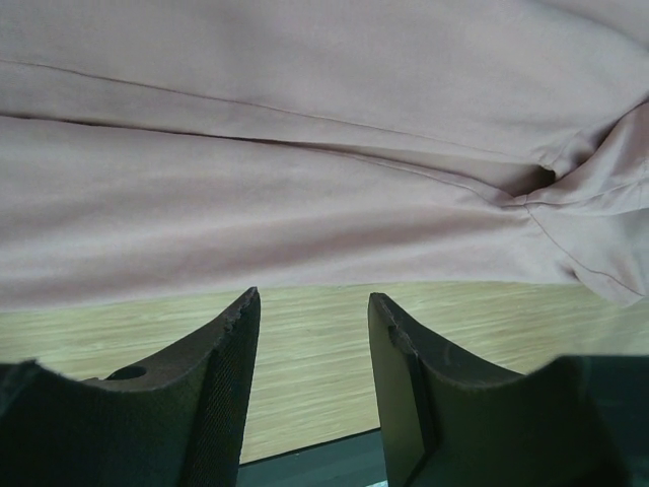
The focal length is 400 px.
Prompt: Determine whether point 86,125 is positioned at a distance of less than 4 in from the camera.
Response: nope

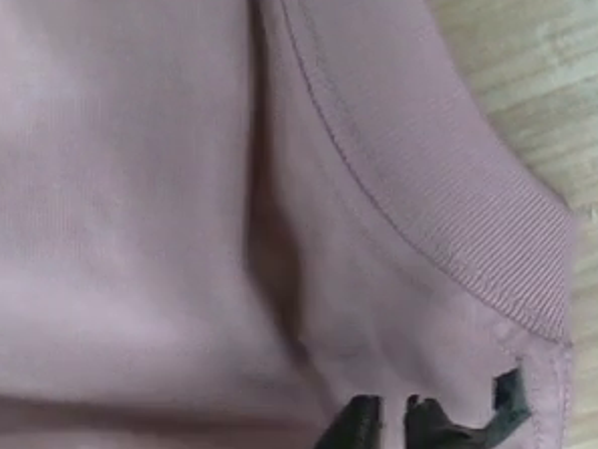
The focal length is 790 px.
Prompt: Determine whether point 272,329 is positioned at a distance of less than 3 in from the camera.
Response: nope

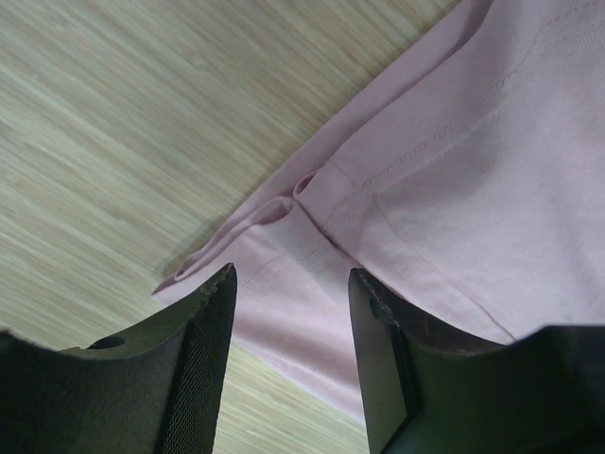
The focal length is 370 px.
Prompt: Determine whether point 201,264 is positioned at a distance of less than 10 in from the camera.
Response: yep

